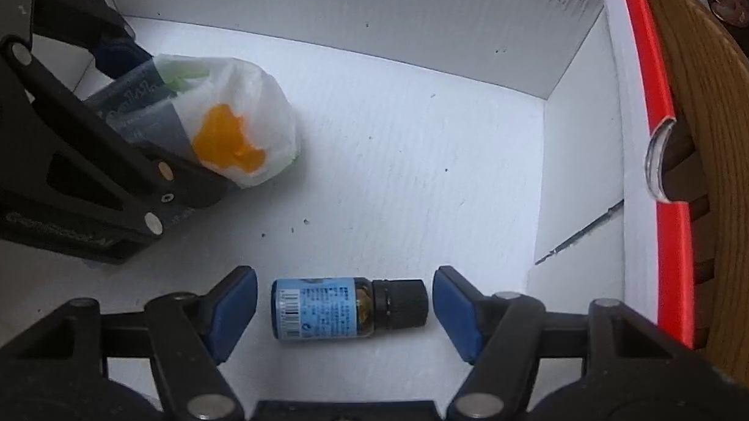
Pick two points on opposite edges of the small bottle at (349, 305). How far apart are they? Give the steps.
Actual size ≈ 2.4 cm
Edge pixels: (349, 277), (350, 337)
Size in pixels = sqrt((350 - 349)^2 + (337 - 277)^2) = 60 px
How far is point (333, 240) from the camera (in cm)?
20.5
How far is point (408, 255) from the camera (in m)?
0.20
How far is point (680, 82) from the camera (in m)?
0.30
